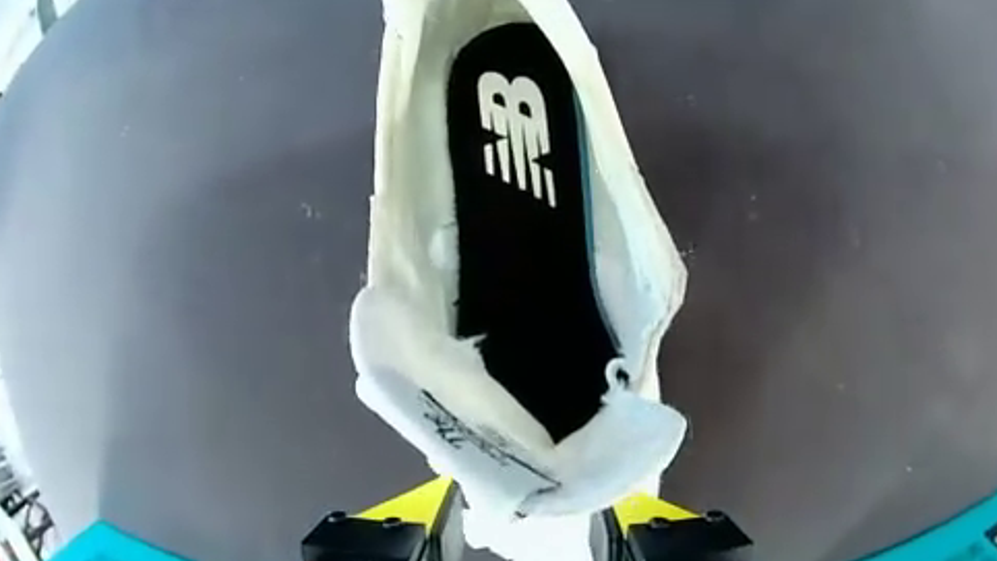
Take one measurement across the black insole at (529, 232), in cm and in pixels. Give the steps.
Actual size ≈ 5.6 cm
Edges: (457, 244), (590, 223)
Size in pixels = √((590 - 457)² + (244 - 223)²) = 135 px
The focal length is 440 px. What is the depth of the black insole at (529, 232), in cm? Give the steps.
Depth = focal length · actual size / size in pixels = 440 · 5.6 / 135 = 18.3 cm
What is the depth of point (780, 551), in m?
0.244
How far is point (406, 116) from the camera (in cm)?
13.5
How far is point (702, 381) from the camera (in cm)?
22.4
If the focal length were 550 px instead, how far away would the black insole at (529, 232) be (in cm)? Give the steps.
Depth = focal length · actual size / size in pixels = 550 · 5.6 / 135 = 22.8 cm
